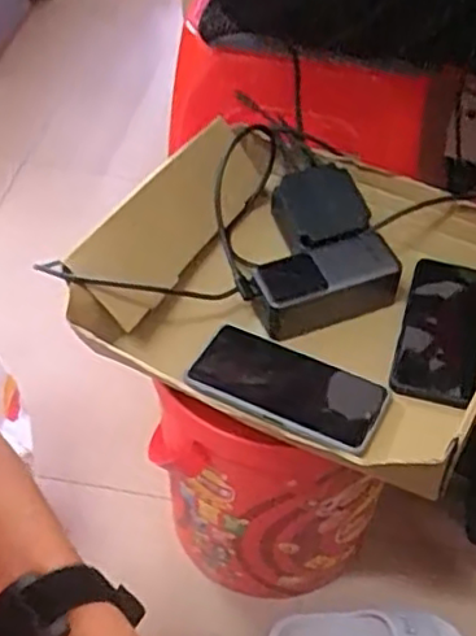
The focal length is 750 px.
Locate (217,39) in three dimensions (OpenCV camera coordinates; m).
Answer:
(-0.018, -0.263, 0.750)

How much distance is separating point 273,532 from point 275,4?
0.488 m

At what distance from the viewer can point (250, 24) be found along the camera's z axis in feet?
2.348

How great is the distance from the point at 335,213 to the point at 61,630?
52.4cm

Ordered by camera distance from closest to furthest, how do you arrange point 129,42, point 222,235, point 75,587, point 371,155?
1. point 75,587
2. point 222,235
3. point 371,155
4. point 129,42

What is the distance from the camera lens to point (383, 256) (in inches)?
26.93

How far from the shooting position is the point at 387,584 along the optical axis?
2.979 ft

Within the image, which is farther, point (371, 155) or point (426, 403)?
point (371, 155)

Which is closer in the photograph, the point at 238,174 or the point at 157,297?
the point at 157,297

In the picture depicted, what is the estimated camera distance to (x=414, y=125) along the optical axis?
791 millimetres

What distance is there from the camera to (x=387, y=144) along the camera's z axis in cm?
81.3

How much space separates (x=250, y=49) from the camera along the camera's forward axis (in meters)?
0.743

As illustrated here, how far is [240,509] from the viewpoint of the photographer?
71.1 centimetres

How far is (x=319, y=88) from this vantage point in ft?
2.502

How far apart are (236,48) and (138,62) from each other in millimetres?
990

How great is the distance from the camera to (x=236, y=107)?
794 millimetres

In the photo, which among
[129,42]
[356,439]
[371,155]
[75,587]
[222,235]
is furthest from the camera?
[129,42]

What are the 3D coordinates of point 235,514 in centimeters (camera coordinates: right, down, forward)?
(-0.2, 19.3, 72.3)

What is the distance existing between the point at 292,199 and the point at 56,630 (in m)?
0.519

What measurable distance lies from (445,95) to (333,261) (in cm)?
21.3

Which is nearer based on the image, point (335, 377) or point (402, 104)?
point (335, 377)

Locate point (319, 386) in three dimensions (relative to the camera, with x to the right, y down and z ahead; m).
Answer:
(0.071, 0.059, 0.642)

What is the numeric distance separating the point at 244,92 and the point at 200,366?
0.296 m
